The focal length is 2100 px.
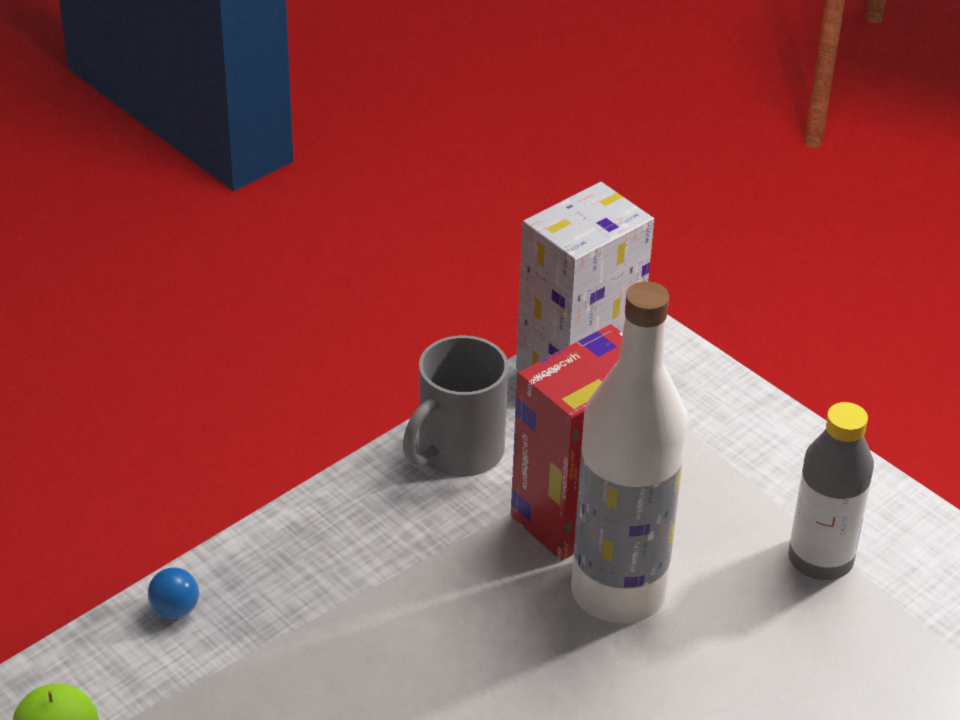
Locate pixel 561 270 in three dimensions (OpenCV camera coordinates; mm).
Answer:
(67, -74, 1735)

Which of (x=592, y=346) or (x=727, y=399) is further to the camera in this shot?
(x=727, y=399)

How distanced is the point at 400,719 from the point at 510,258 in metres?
1.45

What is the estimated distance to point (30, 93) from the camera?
322.1 centimetres

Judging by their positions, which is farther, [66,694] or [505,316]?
[505,316]

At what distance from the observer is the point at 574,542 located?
163.0 centimetres

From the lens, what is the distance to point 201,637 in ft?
5.30

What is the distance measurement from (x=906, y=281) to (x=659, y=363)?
1511 millimetres

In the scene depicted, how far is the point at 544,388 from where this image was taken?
1600 millimetres

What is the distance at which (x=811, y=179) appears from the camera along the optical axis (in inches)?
122.01

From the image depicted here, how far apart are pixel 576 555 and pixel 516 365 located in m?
0.28

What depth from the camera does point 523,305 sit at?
1.80 meters

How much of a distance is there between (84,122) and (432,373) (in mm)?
1561

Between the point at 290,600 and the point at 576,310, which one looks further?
the point at 576,310

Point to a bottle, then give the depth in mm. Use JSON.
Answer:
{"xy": [832, 496], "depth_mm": 1611}

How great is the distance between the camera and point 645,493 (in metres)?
1.54

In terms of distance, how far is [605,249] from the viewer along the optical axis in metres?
1.73

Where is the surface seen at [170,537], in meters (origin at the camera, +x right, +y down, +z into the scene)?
(-0.373, 0.214, 2.526)
